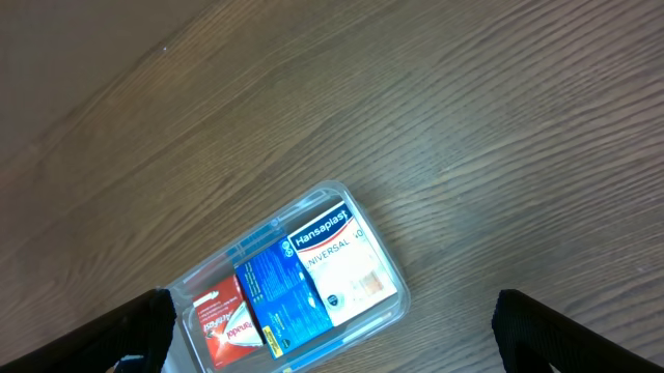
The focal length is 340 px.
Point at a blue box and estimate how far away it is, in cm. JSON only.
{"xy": [275, 280], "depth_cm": 37.5}
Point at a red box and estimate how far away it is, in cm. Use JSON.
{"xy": [231, 336], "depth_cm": 38.8}
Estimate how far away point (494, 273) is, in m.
0.338
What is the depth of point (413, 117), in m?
0.379
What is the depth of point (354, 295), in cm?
33.8
